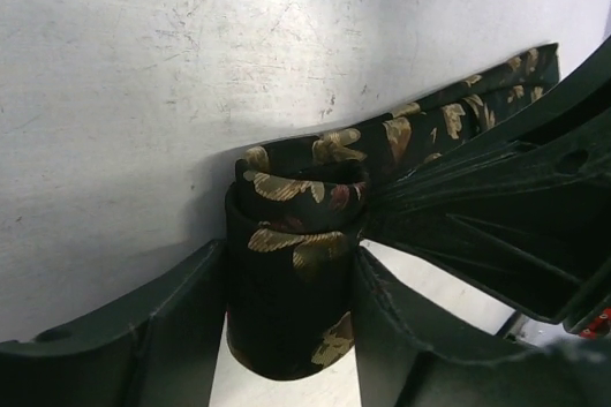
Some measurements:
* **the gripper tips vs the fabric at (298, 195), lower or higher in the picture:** lower
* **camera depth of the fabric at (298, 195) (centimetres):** 12.2
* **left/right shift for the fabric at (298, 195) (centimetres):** 0.4 right
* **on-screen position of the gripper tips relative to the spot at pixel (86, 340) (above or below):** above
